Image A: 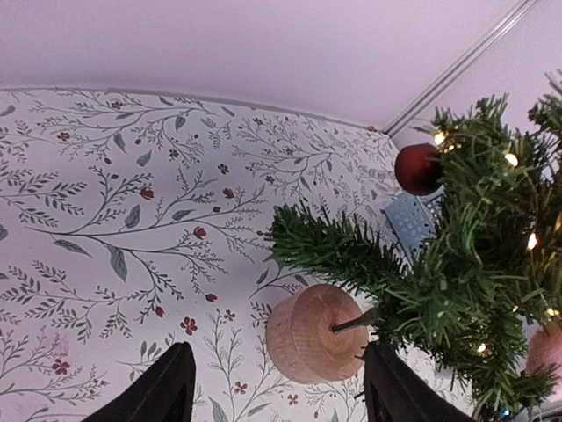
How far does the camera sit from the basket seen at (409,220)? 0.53 m
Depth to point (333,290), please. 0.32 m
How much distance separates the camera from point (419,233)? 0.51 m
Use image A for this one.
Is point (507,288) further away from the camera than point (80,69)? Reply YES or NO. NO
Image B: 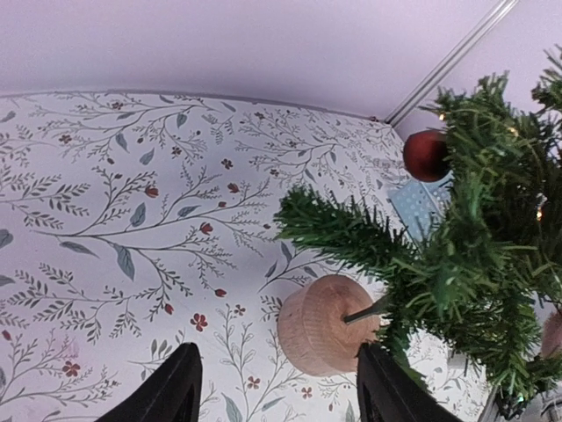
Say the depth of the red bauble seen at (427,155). 0.23 m
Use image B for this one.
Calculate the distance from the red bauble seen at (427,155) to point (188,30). 0.35 m
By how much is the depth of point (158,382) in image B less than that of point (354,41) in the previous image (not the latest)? 0.43 m
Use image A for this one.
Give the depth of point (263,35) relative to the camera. 0.42 m
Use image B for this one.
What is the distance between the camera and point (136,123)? 0.35 m
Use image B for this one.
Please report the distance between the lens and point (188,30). 0.36 m
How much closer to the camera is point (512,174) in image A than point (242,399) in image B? 0.11 m
